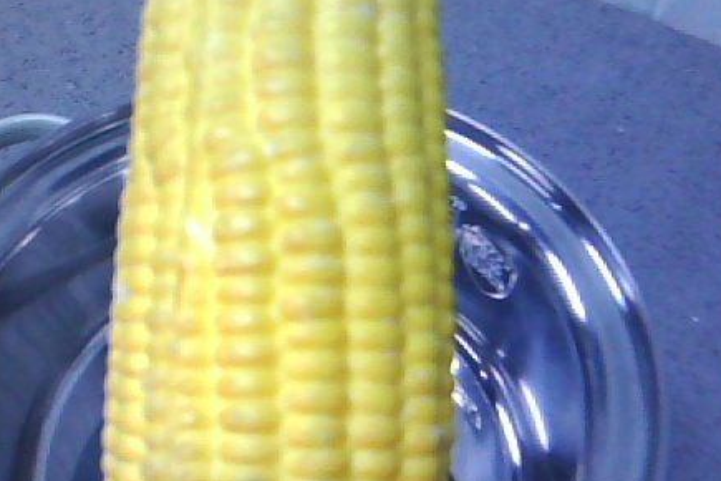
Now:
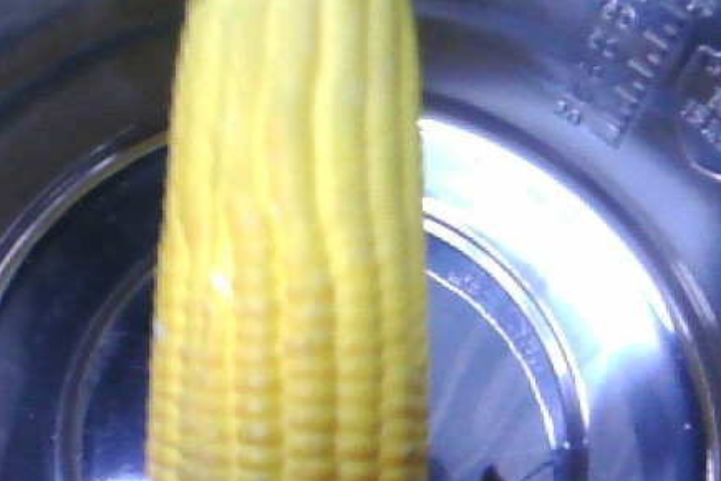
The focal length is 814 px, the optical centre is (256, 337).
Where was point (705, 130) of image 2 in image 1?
[470, 273]
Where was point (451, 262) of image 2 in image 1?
hidden
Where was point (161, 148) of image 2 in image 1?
hidden
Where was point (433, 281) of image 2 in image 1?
hidden
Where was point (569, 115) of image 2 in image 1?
hidden
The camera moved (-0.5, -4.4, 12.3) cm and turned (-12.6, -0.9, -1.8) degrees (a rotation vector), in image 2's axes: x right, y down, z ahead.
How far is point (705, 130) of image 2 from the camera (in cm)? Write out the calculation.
Same point in image 1: (470, 273)
Lens distortion: small
With the camera's turn undone = (470, 273) rotated by (12.6, 0.9, 1.8) degrees = (498, 93)
Parallax in x = 498 - 705 = -207 px
Pixels from centre = 498 - 256 = 242 px
Depth = (focal length × move right - pixels from centre × move ahead) / parallax = (814 × (-0.5) - 242 × 12.3) / (-207) = (-407 - 2976.6) / (-207) = -3383.6 / (-207) = 16.3 cm
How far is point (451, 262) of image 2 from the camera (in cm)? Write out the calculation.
Same point in image 1: hidden, so can't triangulate
Depth ≈ 21.0 cm
